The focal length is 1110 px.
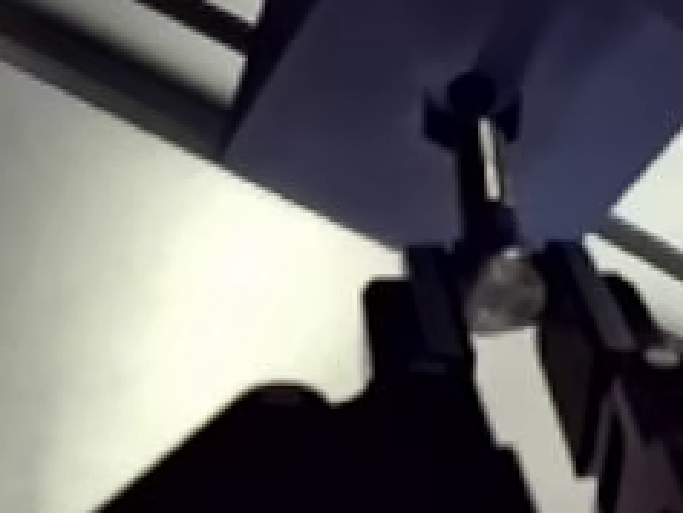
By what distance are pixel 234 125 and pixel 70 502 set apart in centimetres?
24.2

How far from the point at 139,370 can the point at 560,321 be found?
216 mm

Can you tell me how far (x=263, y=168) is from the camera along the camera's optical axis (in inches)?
8.67

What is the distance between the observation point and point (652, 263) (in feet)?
1.06

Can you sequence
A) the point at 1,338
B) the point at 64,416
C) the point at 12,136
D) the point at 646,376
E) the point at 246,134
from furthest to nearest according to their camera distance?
1. the point at 64,416
2. the point at 1,338
3. the point at 12,136
4. the point at 246,134
5. the point at 646,376

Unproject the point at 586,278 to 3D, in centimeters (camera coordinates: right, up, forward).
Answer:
(3.7, -0.3, 16.3)

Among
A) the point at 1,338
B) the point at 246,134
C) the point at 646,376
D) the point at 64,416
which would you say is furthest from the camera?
the point at 64,416

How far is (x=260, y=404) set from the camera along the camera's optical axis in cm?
13.0

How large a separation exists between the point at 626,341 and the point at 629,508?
0.084 feet

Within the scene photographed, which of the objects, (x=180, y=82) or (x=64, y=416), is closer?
(x=180, y=82)

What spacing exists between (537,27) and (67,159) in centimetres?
15.3

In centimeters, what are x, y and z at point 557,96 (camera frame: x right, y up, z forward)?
(4.1, 3.0, 20.5)

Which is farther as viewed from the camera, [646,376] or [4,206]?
[4,206]

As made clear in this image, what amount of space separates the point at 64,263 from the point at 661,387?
9.04 inches

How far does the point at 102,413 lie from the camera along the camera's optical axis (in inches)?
14.65

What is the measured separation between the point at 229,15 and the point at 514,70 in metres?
0.11

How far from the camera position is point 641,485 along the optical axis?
0.409 ft

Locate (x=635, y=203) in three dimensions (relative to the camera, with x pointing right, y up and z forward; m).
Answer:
(0.084, 0.015, 0.308)

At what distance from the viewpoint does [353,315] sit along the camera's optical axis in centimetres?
33.2

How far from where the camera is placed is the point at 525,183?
218 mm

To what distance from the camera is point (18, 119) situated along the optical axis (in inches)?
11.48

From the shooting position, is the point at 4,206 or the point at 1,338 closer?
the point at 4,206

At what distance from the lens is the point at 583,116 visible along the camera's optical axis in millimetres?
207
